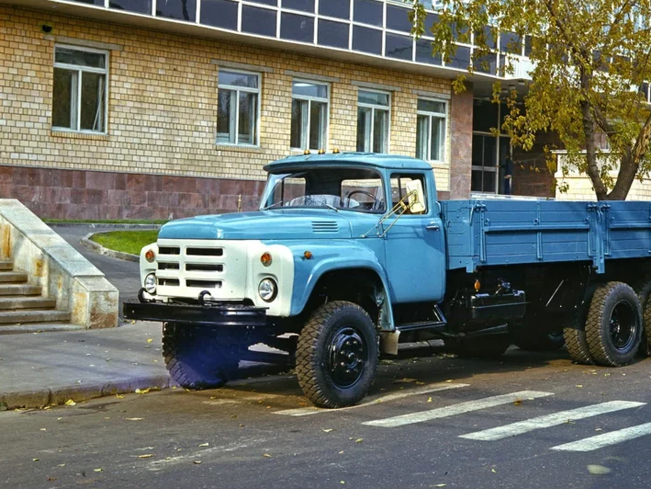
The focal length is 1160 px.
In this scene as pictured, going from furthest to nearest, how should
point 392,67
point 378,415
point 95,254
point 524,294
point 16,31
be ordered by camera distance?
point 392,67 → point 16,31 → point 95,254 → point 524,294 → point 378,415

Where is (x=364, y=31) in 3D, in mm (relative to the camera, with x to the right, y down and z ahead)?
(1034, -5703, 30983)

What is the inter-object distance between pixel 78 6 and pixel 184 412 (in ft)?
56.8

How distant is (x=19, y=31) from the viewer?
25728 millimetres

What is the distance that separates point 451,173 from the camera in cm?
3574

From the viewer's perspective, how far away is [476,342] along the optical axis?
45.5 feet

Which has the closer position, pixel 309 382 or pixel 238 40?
pixel 309 382

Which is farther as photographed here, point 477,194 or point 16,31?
point 477,194

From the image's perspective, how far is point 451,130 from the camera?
117 ft

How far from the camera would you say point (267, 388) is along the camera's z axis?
1151cm

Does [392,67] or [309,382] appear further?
[392,67]

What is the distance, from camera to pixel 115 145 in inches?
1084

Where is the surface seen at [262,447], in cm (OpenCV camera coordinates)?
(-45, 146, 838)

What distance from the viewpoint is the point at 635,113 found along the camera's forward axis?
20.3 meters

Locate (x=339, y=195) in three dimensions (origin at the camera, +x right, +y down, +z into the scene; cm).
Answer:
(13, -47, 1115)

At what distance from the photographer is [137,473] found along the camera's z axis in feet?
24.5

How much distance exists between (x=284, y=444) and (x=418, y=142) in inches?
1066

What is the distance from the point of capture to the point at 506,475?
7.41m

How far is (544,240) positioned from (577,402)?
7.34 ft

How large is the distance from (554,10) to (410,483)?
12.6 metres

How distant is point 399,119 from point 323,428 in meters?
25.5

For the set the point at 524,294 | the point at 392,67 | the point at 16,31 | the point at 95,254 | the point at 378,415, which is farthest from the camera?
the point at 392,67

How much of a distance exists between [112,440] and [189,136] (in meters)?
20.9
